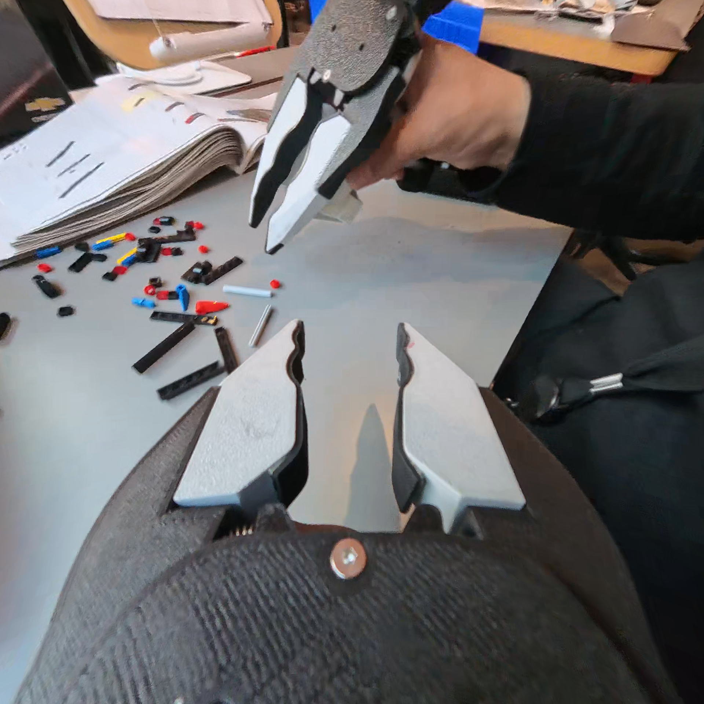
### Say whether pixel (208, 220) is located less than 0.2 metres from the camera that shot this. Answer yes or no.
no

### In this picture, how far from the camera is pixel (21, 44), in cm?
34.8 centimetres

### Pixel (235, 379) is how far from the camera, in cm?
9.5 centimetres

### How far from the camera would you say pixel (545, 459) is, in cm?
7.1 centimetres

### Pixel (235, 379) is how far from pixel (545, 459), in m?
0.089 metres

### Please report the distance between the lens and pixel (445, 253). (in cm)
28.6 centimetres

